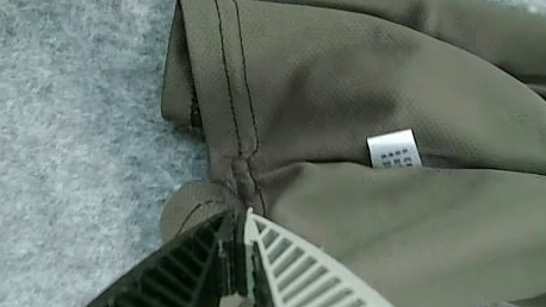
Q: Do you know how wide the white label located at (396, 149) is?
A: I'd estimate 1.8 cm.
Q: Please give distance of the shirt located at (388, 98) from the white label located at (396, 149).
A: Roughly 2.0 cm in a straight line.
